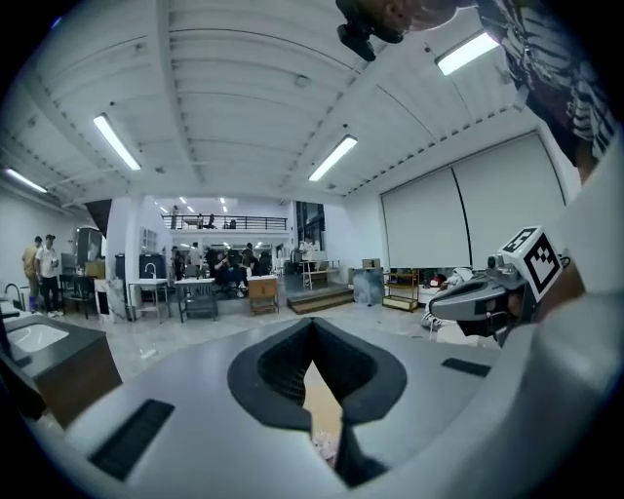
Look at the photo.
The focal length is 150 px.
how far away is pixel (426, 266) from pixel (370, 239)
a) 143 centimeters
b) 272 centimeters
a
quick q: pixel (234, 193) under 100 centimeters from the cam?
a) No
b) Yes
a
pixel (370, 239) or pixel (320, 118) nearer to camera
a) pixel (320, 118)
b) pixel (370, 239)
a
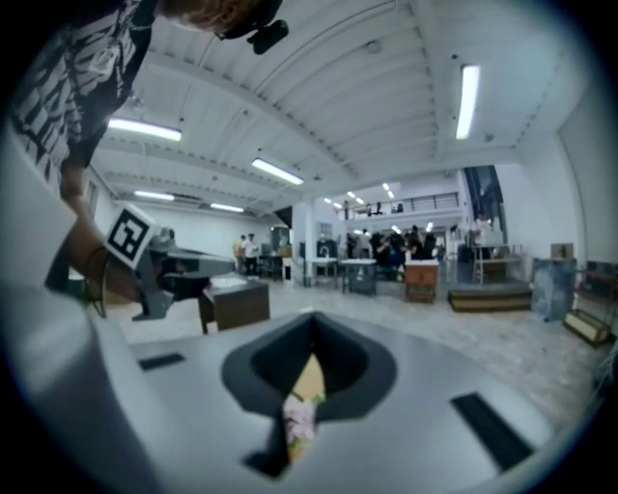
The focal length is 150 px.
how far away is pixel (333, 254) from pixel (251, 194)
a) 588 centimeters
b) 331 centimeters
b
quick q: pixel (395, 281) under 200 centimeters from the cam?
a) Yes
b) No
b
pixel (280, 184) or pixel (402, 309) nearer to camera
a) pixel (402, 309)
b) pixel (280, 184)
a
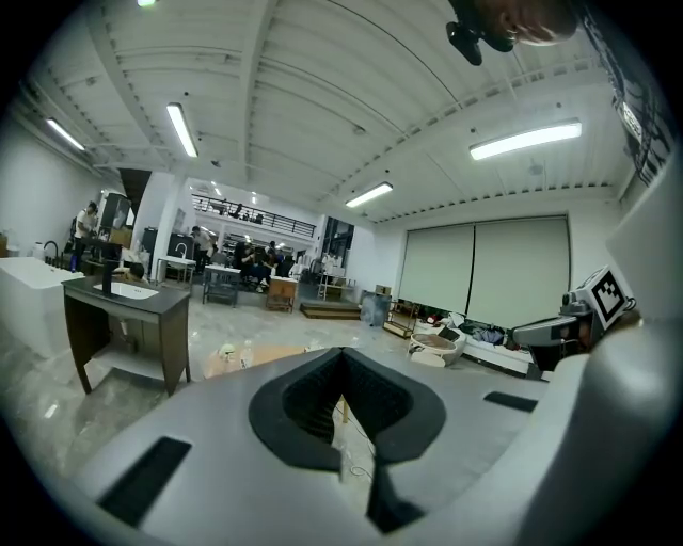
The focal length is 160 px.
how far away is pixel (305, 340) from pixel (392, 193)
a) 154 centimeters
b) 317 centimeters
b
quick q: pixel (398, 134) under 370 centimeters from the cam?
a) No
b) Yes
b
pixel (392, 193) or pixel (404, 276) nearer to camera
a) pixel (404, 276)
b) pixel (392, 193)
b
